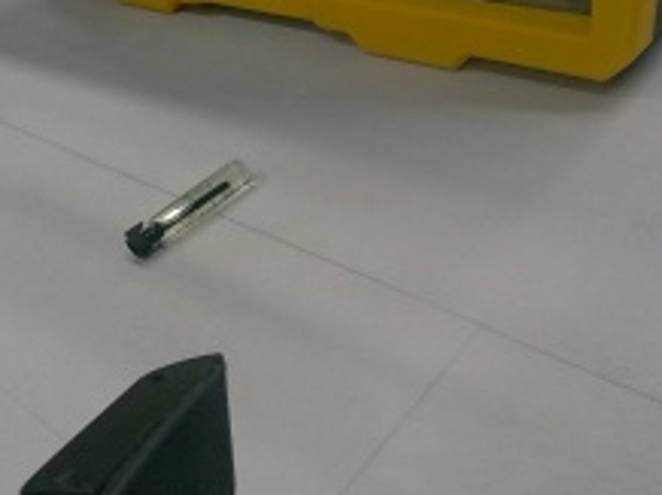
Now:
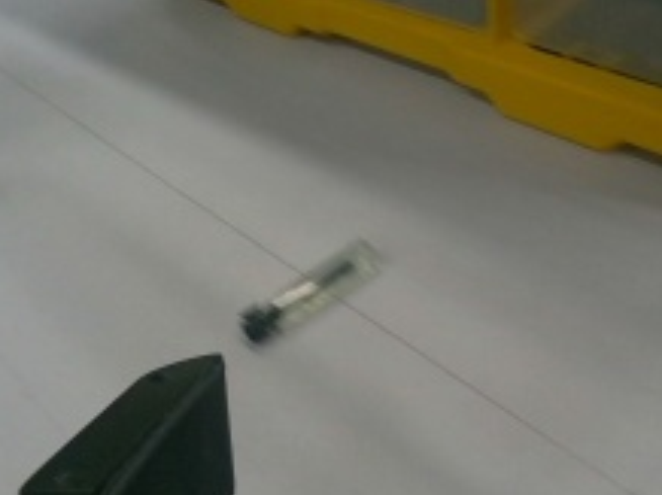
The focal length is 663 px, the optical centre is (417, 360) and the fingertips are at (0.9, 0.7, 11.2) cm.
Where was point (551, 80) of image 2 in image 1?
[399, 9]
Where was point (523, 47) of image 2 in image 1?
out of view
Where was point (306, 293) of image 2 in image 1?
[187, 211]
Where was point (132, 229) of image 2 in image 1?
[21, 184]
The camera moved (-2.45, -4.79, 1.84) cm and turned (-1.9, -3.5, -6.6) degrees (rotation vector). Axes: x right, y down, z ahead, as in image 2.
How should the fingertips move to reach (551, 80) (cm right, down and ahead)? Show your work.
Match in image 1: (399, 9)
Lens distortion: small
Corrected for the turn = (399, 9) rotated by (1.9, 3.5, 6.6) degrees = (482, -18)
Parallax in y = -18 - 80 = -98 px
Pixels from centre = -18 - 360 = -378 px
Depth = (focal length × move down - pixels from centre × move ahead) / parallax = (663 × (-4.79) - (-378) × 1.84) / (-98) = (-3175.77 - (-695.52)) / (-98) = -2480.25 / (-98) = 25.3 cm
Right of the camera = (x - centre x) × depth / focal length = (551 - 417) × 25.3 / 663 = 5.1 cm
Down from the camera = (y - centre y) × depth / focal length = (80 - 360) × 25.3 / 663 = -10.7 cm
Offset = (right, down, depth) - fingertips = (5.1, -10.7, 25.3) - (0.9, 0.7, 11.2) = (4.2, -11.4, 14.1) cm
Between the fingers? no
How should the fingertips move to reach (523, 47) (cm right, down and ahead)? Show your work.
Match in image 1: out of view, so can't triangulate
Depth ≈ 26.1 cm
Right of the camera = (x - centre x) × depth / focal length = (523 - 417) × 26.1 / 663 = 4.2 cm
Down from the camera = (y - centre y) × depth / focal length = (47 - 360) × 26.1 / 663 = -12.3 cm
Offset = (right, down, depth) - fingertips = (4.2, -12.3, 26.1) - (0.9, 0.7, 11.2) = (3.3, -13.0, 14.9) cm
Between the fingers? no
